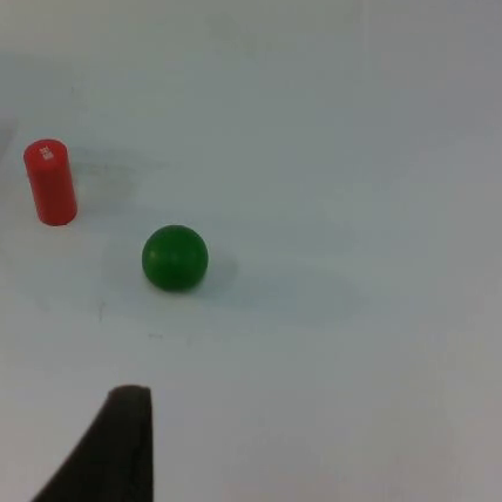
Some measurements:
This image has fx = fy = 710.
Which way would a fan aimed from the cylinder seen at (52, 182) at the ball seen at (175, 257) push the air, left or right as seen by the camera?
Right

In a left-right mirrored copy of the photo, which side of the cylinder seen at (52, 182) is the ball seen at (175, 257) on, right or left?
Left

